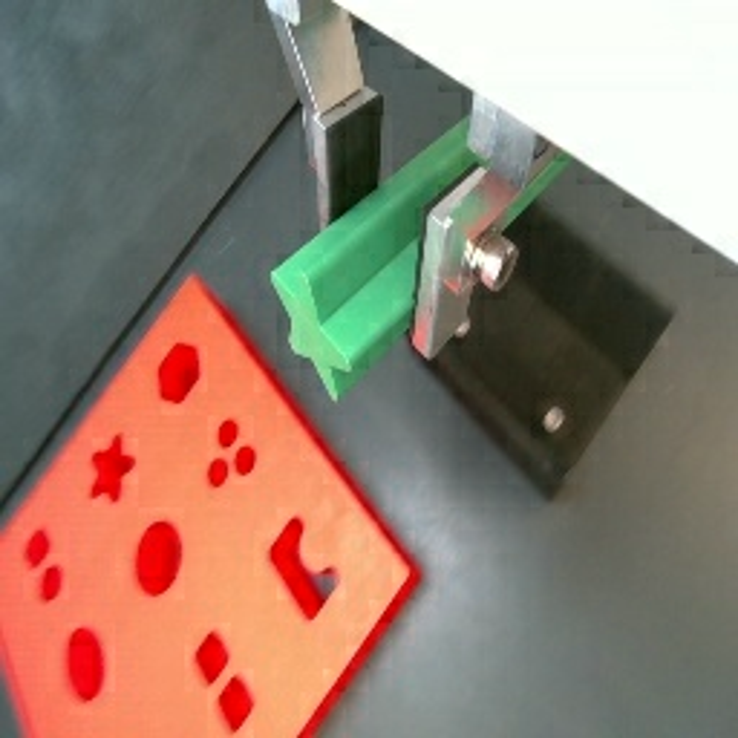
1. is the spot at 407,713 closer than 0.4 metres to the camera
yes
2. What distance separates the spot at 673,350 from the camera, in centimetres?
28.2 centimetres
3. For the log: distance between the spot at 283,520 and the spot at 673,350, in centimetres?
25.6 centimetres
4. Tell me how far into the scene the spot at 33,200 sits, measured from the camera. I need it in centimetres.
36.2 centimetres
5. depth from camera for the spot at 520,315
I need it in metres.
0.307 metres
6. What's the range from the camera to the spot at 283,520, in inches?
10.8 inches
